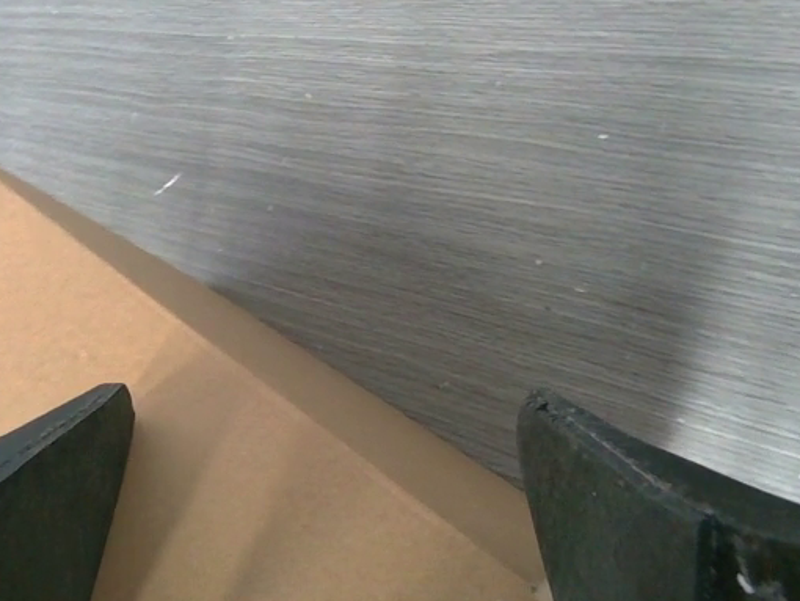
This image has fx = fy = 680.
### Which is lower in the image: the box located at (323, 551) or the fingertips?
The box located at (323, 551)

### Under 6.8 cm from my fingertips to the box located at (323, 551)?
Yep

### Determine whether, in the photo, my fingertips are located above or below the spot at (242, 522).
Above

